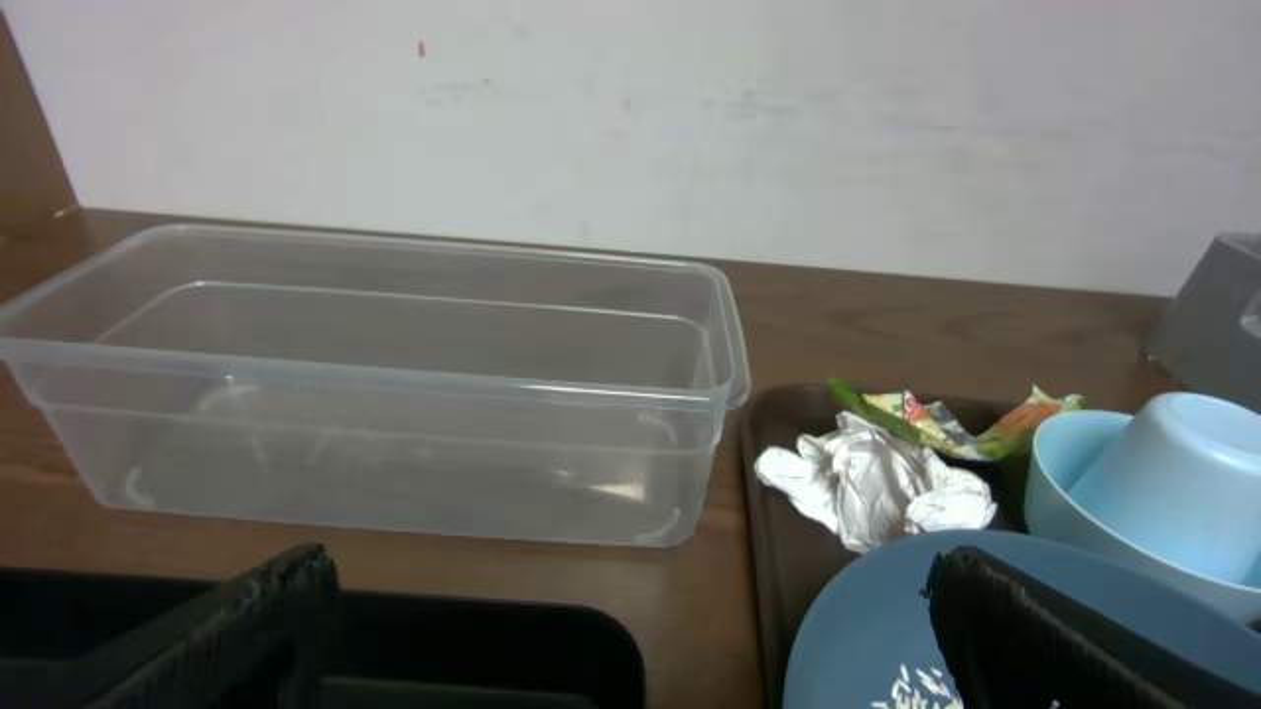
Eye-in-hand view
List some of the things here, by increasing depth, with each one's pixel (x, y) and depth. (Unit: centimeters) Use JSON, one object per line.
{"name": "black tray", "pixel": [397, 650], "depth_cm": 23.8}
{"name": "clear plastic container", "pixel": [404, 385], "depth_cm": 24.8}
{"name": "blue plate", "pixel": [867, 639], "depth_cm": 26.3}
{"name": "brown tray", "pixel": [795, 556], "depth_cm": 30.8}
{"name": "crumpled white tissue", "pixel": [873, 487], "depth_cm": 32.3}
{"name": "light blue bowl", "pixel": [1064, 446], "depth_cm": 34.0}
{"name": "crumpled snack wrapper", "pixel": [934, 426], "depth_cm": 35.7}
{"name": "gray plastic object", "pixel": [1208, 339], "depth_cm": 46.6}

